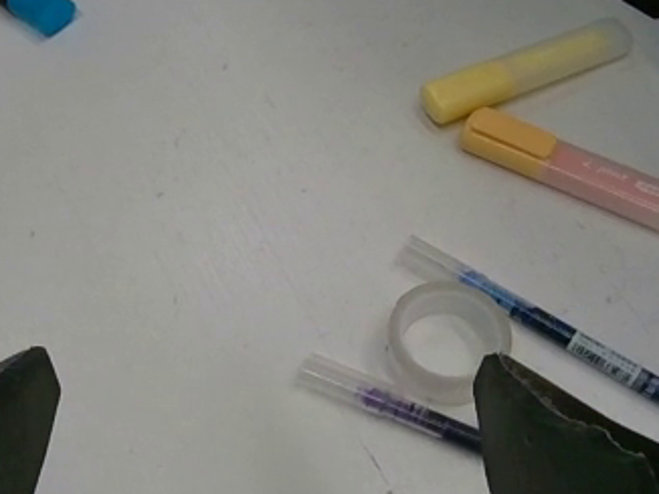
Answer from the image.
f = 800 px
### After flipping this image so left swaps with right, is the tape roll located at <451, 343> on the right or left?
Left

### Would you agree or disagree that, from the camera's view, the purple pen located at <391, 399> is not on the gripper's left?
Agree

